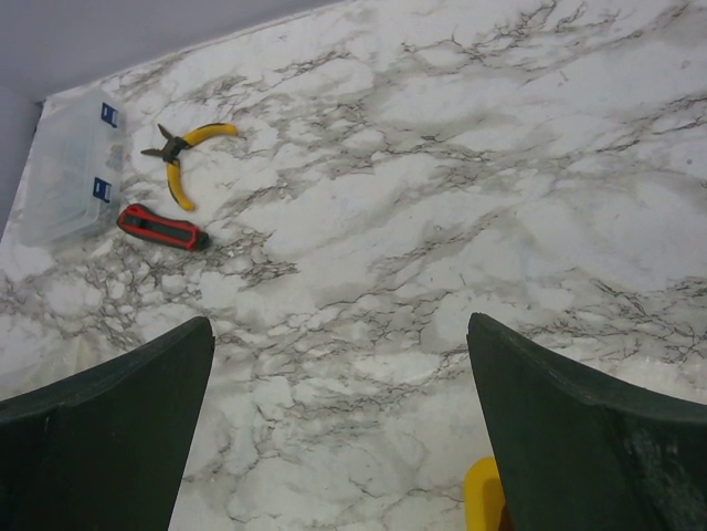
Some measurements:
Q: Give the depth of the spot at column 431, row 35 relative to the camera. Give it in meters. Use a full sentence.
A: In this image, the depth of the spot at column 431, row 35 is roughly 0.444 m.
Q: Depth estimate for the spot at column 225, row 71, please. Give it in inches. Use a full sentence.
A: In this image, the depth of the spot at column 225, row 71 is roughly 22.1 in.
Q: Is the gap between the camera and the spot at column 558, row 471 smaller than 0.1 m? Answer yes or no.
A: Yes.
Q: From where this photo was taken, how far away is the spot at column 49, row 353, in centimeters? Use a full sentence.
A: Looking through the camera, the spot at column 49, row 353 is about 54.6 cm away.
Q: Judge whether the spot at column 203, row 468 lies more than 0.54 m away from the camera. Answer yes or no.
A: No.
